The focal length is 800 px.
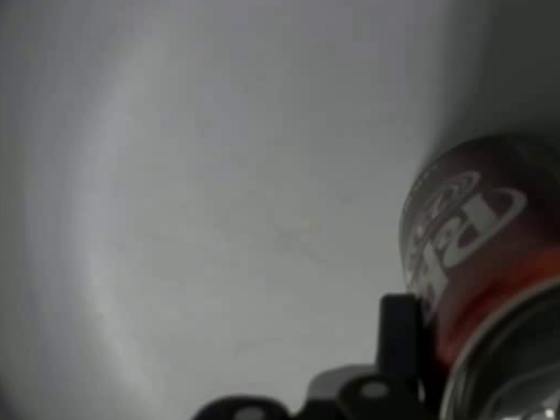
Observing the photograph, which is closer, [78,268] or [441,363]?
[441,363]

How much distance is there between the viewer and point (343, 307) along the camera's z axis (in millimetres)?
236

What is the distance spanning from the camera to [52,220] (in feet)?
0.761

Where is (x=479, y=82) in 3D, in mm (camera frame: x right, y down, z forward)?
(54, -35, 214)

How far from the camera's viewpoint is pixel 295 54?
21.5 cm

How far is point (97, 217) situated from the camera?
0.763ft

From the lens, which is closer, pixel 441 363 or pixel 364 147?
pixel 441 363

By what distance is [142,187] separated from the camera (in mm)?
229

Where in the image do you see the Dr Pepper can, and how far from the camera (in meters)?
(558,291), 0.127 meters

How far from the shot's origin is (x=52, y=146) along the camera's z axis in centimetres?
22.5

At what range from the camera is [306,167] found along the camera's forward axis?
0.224 metres

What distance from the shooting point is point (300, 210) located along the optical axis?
228 mm

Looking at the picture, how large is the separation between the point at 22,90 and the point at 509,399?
0.487 feet

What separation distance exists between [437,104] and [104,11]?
0.290 ft

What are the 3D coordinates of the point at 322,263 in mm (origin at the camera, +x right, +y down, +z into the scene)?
(13, 16, 232)

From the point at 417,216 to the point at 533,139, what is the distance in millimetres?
49

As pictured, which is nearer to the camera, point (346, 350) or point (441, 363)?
point (441, 363)
